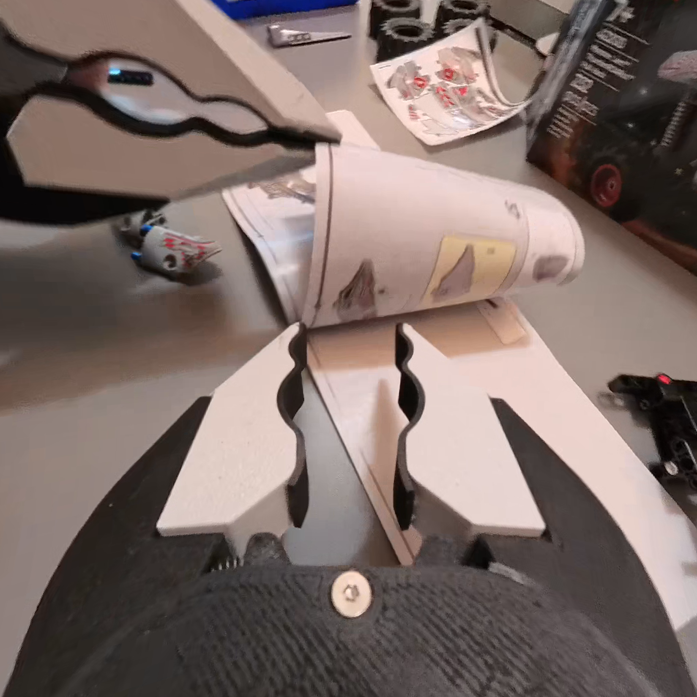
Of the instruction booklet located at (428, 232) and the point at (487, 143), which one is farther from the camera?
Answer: The point at (487, 143)
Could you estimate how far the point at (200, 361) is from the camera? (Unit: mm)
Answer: 182 millimetres
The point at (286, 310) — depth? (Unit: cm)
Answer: 18.2 centimetres
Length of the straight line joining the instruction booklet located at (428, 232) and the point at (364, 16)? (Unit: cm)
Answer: 42.0 centimetres
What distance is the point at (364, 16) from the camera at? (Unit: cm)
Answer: 39.9 centimetres
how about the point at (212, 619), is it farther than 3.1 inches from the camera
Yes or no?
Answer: No
